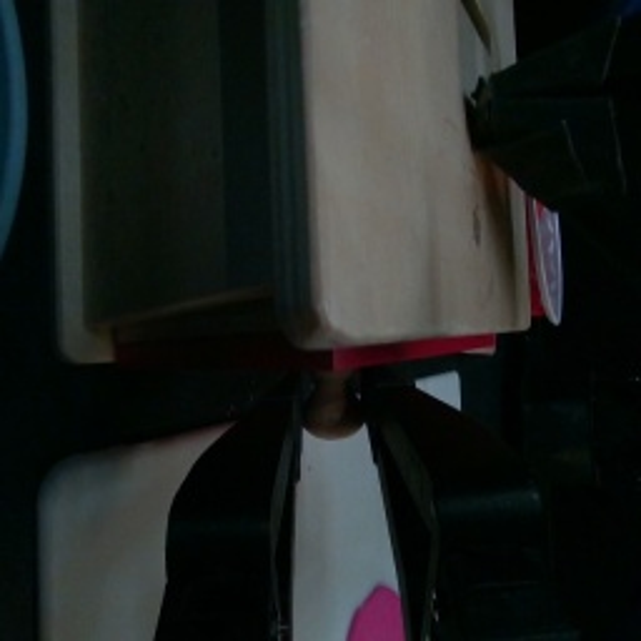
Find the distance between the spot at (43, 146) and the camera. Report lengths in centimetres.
~10.2 cm
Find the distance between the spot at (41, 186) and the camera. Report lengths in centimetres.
~10.1 cm
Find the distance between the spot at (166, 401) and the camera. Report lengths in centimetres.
~12.6 cm
